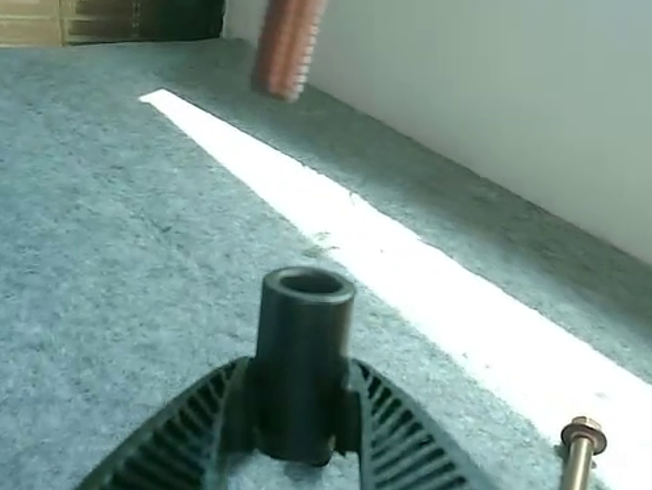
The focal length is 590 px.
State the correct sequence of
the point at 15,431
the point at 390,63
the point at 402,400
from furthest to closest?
the point at 390,63, the point at 15,431, the point at 402,400

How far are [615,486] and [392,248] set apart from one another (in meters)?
0.195

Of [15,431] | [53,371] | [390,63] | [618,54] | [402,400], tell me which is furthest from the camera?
[390,63]

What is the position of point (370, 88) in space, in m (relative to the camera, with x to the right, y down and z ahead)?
(0.045, -0.158, 0.606)

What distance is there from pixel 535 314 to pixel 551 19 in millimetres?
239

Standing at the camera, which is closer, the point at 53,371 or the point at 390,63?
the point at 53,371

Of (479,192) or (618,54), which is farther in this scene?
(479,192)

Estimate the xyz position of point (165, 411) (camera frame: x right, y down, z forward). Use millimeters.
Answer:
(-28, 29, 103)

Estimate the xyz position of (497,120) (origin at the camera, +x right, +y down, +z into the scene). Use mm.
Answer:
(148, -107, 514)

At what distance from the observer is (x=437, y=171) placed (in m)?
0.525

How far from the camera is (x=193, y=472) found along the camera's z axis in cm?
9.1

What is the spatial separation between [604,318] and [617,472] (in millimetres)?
126

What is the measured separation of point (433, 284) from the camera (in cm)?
37.8

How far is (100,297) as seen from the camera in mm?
316

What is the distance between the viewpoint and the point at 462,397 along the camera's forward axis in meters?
0.298

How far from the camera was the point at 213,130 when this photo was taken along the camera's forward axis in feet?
1.691

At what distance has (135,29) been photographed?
2.320ft

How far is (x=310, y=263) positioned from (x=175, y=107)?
9.91 inches

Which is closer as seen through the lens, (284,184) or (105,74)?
(284,184)

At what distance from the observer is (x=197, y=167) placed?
17.95 inches

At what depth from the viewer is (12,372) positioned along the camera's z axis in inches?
10.44

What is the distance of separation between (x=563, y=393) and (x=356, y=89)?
400mm

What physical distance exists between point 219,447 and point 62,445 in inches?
6.79
